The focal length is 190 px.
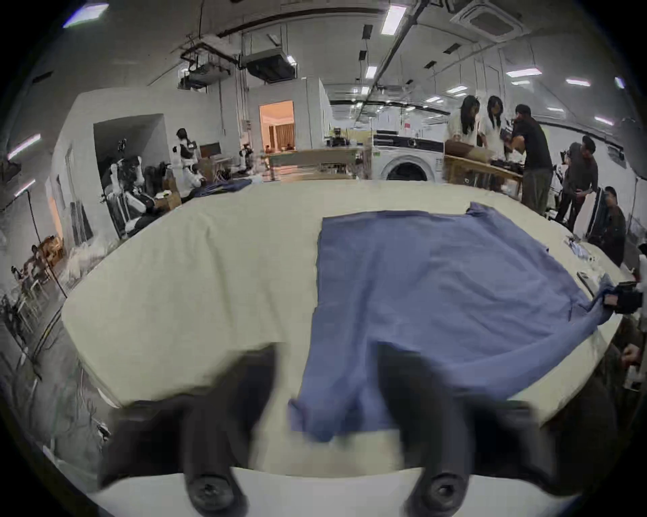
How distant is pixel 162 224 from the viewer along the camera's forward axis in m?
0.549

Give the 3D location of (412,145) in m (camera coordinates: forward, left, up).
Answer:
(1.149, -0.653, 0.837)

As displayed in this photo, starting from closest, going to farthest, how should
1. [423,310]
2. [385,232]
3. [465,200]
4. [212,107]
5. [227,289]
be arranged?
[423,310] → [227,289] → [385,232] → [465,200] → [212,107]

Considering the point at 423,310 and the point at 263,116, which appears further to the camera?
the point at 263,116

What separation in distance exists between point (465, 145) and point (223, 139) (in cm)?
604.3

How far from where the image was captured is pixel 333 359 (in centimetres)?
17.4

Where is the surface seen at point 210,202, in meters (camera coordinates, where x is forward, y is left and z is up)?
(0.719, 0.493, 0.248)

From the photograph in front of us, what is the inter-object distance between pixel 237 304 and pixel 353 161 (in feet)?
5.157

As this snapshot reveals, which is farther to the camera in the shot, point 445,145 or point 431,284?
point 445,145

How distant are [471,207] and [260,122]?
21.911ft

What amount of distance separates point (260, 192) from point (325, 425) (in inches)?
34.10

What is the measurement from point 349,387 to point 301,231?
33.2cm

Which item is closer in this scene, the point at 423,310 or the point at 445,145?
the point at 423,310

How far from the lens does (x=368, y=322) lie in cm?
20.8

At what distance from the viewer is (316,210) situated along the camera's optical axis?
53.2 cm

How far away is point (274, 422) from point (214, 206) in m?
0.752

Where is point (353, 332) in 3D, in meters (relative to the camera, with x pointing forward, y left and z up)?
(0.199, -0.033, -0.081)

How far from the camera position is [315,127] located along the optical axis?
197.11 inches

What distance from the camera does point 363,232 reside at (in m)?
0.377

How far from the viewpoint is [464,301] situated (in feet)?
0.703

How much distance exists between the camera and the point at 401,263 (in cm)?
29.3

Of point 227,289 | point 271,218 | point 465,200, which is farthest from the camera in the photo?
point 465,200

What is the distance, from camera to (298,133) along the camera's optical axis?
16.887 feet
